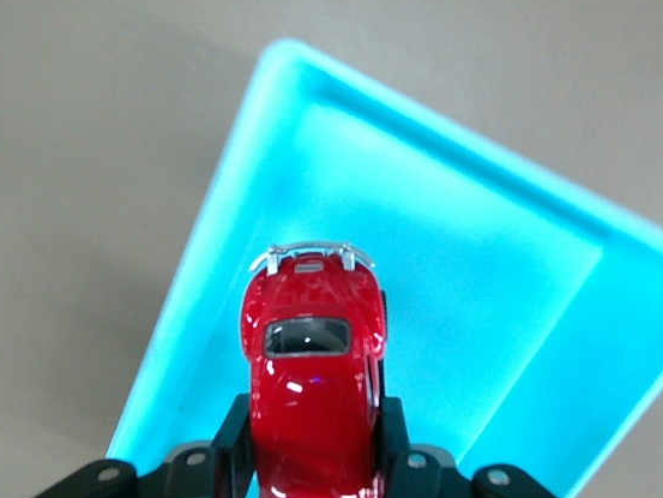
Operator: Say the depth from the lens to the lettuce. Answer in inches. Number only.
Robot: not visible
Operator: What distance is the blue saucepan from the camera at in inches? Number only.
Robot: no blue saucepan visible
